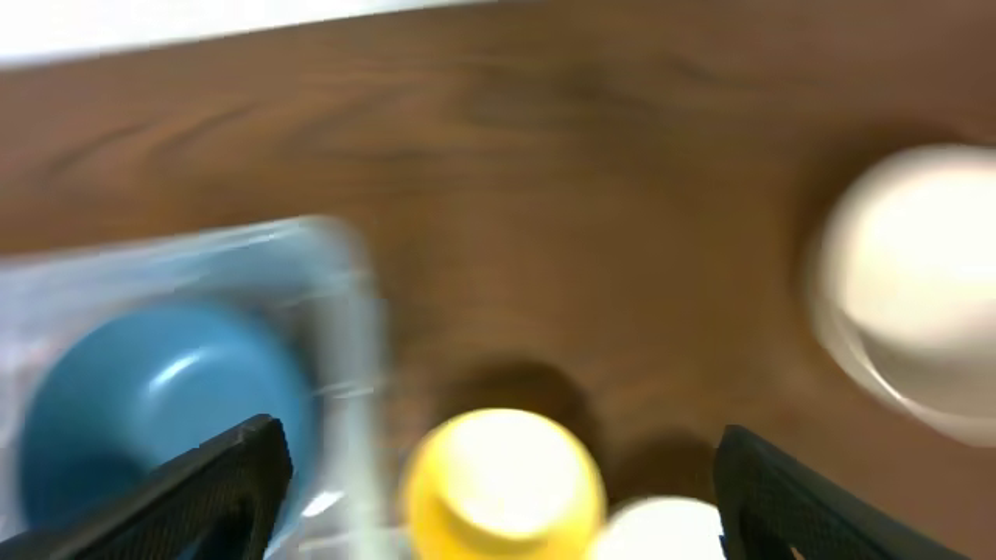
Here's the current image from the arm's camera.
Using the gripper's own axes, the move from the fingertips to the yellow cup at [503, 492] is 6 mm to the right, 212 mm down and 187 mm forward.
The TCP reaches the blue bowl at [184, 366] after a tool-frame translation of 224 mm to the left, 136 mm down and 228 mm forward.
